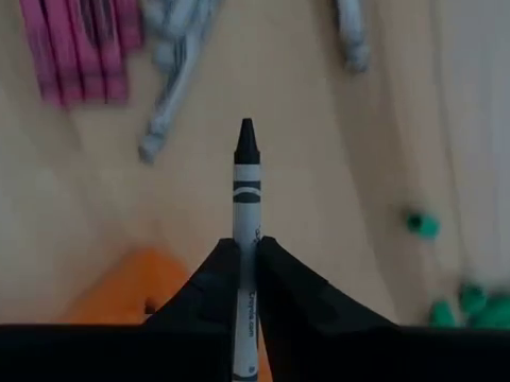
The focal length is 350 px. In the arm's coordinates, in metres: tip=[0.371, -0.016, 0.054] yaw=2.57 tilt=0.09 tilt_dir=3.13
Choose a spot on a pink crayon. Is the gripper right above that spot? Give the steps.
Pink crayon: pixel (86, 67)
Going straight down, the gripper lands at: (221, 192)
Error right in the picture ≈ -0.055 m
Error up in the picture ≈ 0.056 m
Picture right, in the arm's axes = (cos(yaw), sin(yaw)) = (cos(2.57), sin(2.57)) = (-0.841, 0.541)
Picture up, in the arm's axes = (-sin(yaw), cos(yaw)) = (-0.541, -0.841)
Move = error right * picture right + error up * picture up = -0.055 * (-0.841, 0.541) + 0.056 * (-0.541, -0.841) = (0.016, -0.077) m
Goal = tip + move = (0.371, -0.016) + (0.016, -0.077) = (0.387, -0.093) m
Distance to move = sqrt(0.016^2 + (-0.077)^2) = 0.079 m
Lined up (within 0.02 m)? 0.079 >= 0.02, so no
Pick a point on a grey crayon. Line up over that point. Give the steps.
Grey crayon: pixel (247, 154)
Going straight down, the gripper lands at: (221, 192)
Error right in the picture ≈ 0.001 m
Error up in the picture ≈ 0.030 m
Picture right, in the arm's axes = (cos(yaw), sin(yaw)) = (cos(2.57), sin(2.57)) = (-0.841, 0.541)
Picture up, in the arm's axes = (-sin(yaw), cos(yaw)) = (-0.541, -0.841)
Move = error right * picture right + error up * picture up = 0.001 * (-0.841, 0.541) + 0.030 * (-0.541, -0.841) = (-0.017, -0.025) m
Goal = tip + move = (0.371, -0.016) + (-0.017, -0.025) = (0.354, -0.041) m
Distance to move = sqrt((-0.017)^2 + (-0.025)^2) = 0.030 m
Lined up before moving (within 0.02 m)? 0.030 >= 0.02, so no
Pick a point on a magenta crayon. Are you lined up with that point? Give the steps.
Magenta crayon: pixel (63, 38)
Going straight down, the gripper lands at: (221, 192)
Error right in the picture ≈ -0.063 m
Error up in the picture ≈ 0.066 m
Picture right, in the arm's axes = (cos(yaw), sin(yaw)) = (cos(2.57), sin(2.57)) = (-0.841, 0.541)
Picture up, in the arm's axes = (-sin(yaw), cos(yaw)) = (-0.541, -0.841)
Move = error right * picture right + error up * picture up = -0.063 * (-0.841, 0.541) + 0.066 * (-0.541, -0.841) = (0.017, -0.090) m
Goal = tip + move = (0.371, -0.016) + (0.017, -0.090) = (0.388, -0.106) m
Distance to move = sqrt(0.017^2 + (-0.090)^2) = 0.092 m
Lined up (within 0.02 m)? 0.092 >= 0.02, so no
